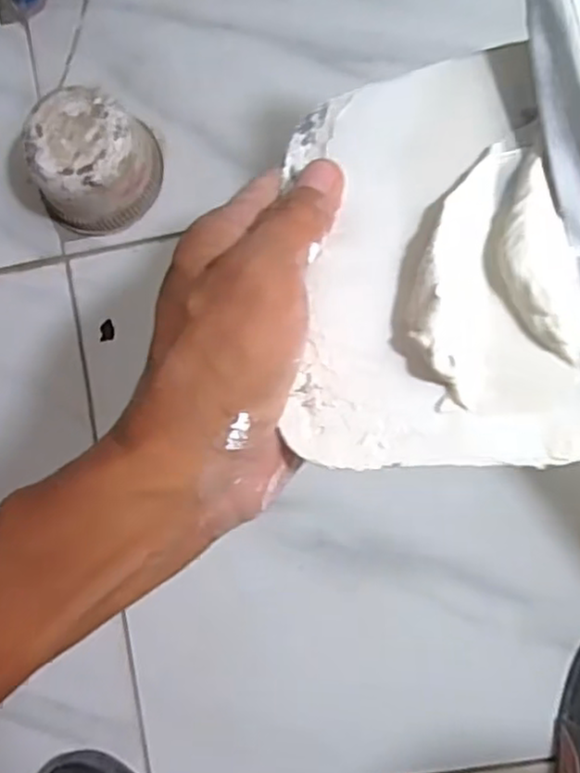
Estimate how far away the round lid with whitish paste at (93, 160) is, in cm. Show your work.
Edges: (92, 87), (92, 236)
Physical size ≈ 10.5 cm
Apparent size = 236 − 87 = 149 px
Focal length ≈ 700 px
Depth = focal length × physical size / apparent size = 700 × 10.5 / 149 = 49.3 cm
